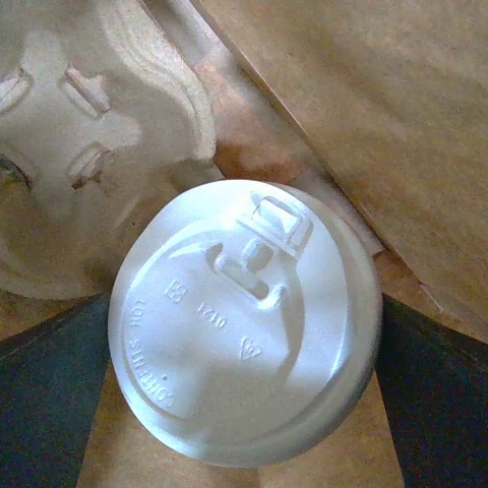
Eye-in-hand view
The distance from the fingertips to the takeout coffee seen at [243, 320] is 3.4 cm.
